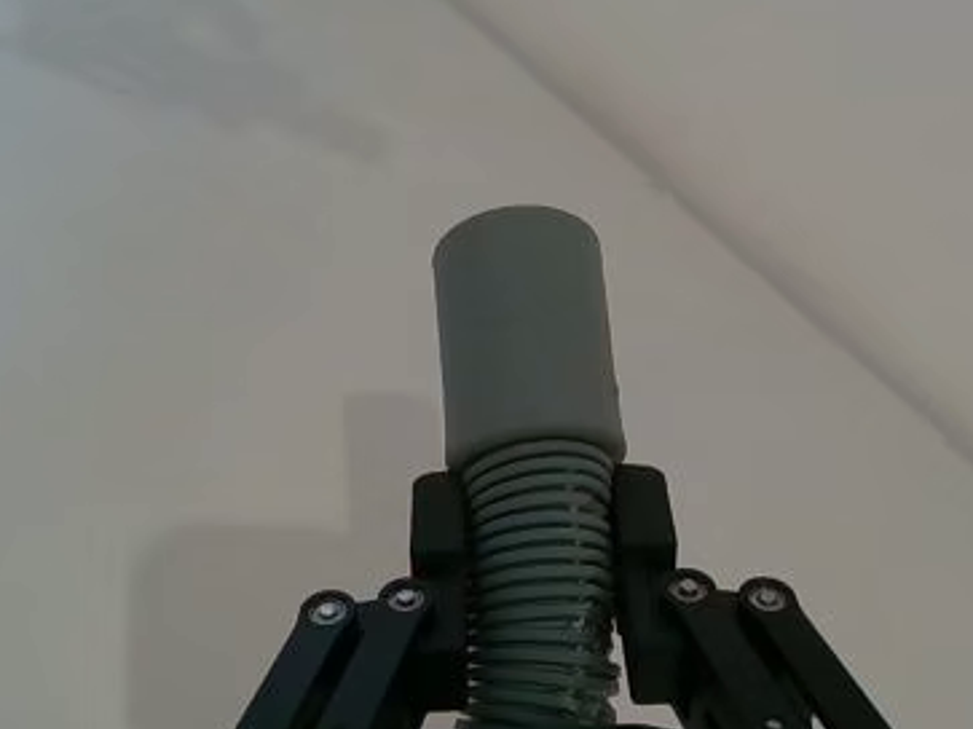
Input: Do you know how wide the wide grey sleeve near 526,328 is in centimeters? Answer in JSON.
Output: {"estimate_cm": 2.9}
